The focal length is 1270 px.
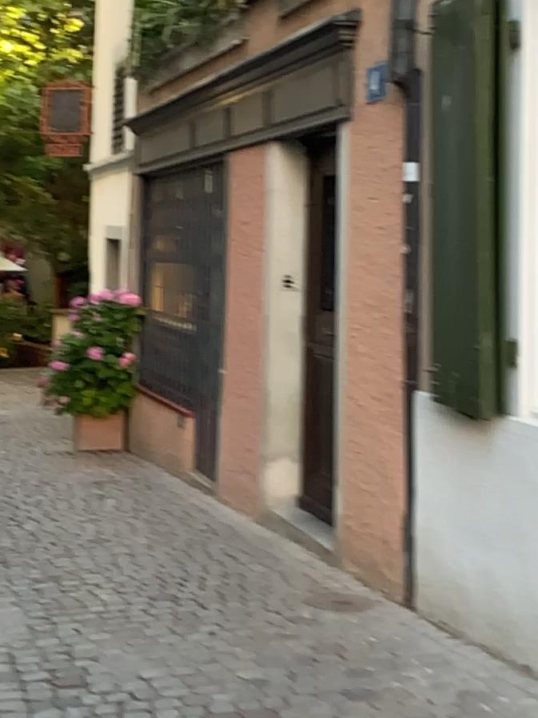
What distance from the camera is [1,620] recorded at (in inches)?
191

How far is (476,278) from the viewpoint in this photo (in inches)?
182

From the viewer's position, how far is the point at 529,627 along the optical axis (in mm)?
4315

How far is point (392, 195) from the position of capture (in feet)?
16.3

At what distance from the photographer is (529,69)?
434 centimetres

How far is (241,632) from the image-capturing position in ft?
15.7

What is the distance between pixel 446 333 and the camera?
4768 mm

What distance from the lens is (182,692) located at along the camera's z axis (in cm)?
411
